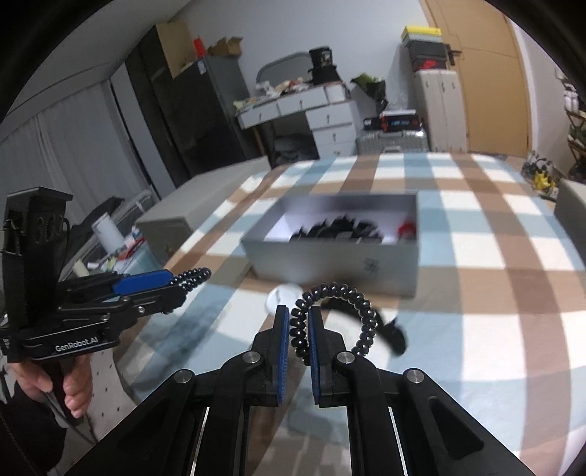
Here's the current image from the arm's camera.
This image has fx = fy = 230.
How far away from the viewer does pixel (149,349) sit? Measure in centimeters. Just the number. 23.0
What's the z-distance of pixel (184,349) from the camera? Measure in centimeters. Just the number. 22.0
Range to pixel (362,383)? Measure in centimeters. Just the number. 6.5
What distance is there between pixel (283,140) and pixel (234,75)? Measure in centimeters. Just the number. 89.8
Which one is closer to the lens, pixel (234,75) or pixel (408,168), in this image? pixel (408,168)
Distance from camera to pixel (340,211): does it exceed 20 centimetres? Yes
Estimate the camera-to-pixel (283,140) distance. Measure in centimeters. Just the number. 188.4
